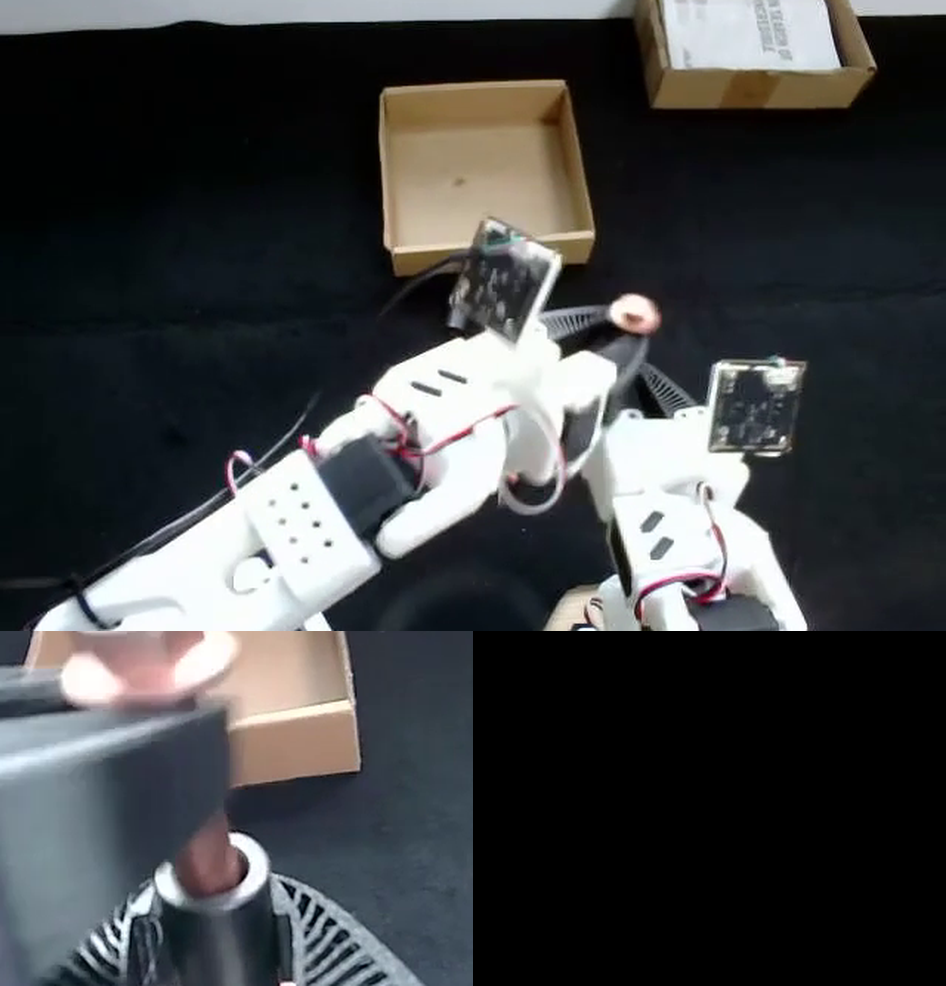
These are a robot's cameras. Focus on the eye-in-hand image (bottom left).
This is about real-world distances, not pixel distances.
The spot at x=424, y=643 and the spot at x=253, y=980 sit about 0.280 m from each other.
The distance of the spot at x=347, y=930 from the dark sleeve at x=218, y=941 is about 0.022 m.
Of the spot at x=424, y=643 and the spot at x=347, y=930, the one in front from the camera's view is the spot at x=347, y=930.
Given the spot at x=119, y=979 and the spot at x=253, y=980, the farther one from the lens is the spot at x=253, y=980.
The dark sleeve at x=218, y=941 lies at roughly 0.118 m from the camera.
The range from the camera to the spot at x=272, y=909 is 0.122 m.
